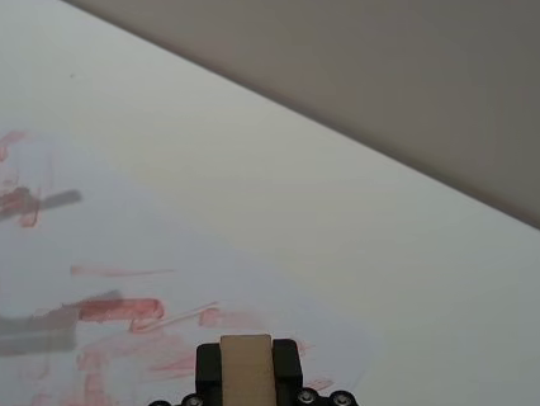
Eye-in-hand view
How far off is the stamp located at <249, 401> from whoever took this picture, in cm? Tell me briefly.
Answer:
In camera coordinates, the stamp located at <249, 401> has a depth of 14.6 cm.
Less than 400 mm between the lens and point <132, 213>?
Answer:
yep
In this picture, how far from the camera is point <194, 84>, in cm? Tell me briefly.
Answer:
The camera is separated from point <194, 84> by 41.5 cm.
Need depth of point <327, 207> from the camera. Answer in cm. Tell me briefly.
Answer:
The distance between the lens and point <327, 207> is 33.2 cm.
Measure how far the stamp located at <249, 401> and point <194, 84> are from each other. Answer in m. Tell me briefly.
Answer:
The distance from the stamp located at <249, 401> to point <194, 84> is 0.316 m.
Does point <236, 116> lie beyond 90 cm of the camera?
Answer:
nope
